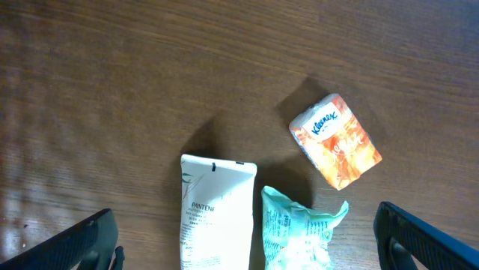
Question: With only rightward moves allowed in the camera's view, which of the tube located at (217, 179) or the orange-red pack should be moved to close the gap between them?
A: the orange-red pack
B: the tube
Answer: B

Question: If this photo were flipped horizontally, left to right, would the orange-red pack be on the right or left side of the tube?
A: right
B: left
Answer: B

